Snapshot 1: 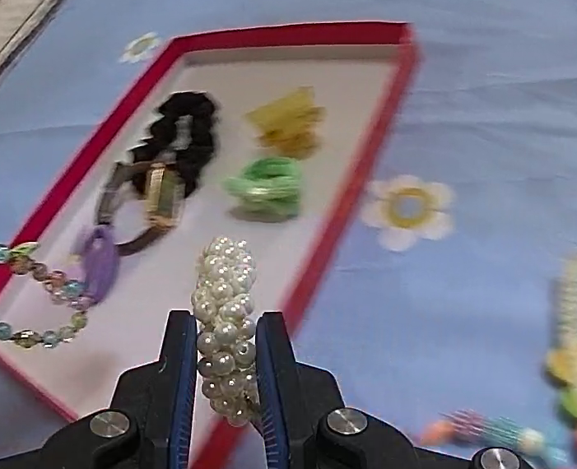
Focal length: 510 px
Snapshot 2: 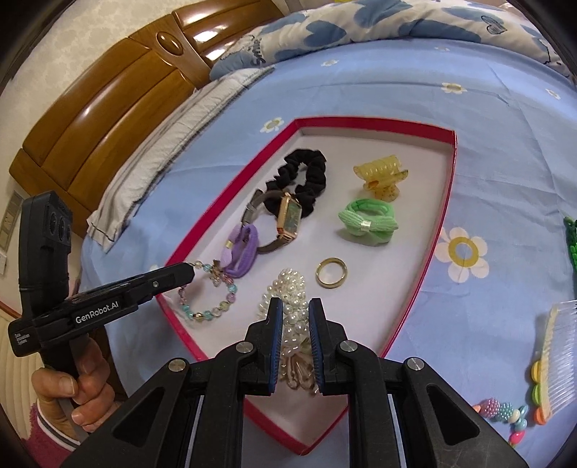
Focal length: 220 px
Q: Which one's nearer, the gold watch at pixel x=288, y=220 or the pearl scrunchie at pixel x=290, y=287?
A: The pearl scrunchie.
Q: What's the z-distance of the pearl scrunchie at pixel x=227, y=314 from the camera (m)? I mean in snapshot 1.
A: 0.121m.
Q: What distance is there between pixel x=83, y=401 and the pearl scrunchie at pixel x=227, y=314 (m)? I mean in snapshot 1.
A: 0.171m.
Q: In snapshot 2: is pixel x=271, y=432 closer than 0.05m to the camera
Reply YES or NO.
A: NO.
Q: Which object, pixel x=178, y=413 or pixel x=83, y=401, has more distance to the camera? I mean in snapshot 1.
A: Pixel x=83, y=401.
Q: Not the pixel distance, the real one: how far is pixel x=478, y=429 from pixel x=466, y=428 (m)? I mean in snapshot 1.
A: 0.005m.
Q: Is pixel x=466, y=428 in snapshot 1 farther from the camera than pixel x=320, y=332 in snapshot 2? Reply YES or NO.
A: YES.
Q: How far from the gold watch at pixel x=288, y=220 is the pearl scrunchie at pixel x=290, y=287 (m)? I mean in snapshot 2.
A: 0.065m.
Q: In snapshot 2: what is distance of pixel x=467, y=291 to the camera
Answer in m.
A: 0.112m.
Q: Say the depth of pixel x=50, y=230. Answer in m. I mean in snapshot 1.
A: 0.328m.
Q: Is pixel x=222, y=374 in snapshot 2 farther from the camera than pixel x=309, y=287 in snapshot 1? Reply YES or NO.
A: NO.
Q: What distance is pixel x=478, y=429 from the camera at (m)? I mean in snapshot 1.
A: 0.173m.
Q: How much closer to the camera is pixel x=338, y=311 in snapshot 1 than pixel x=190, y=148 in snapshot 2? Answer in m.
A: 0.235m.
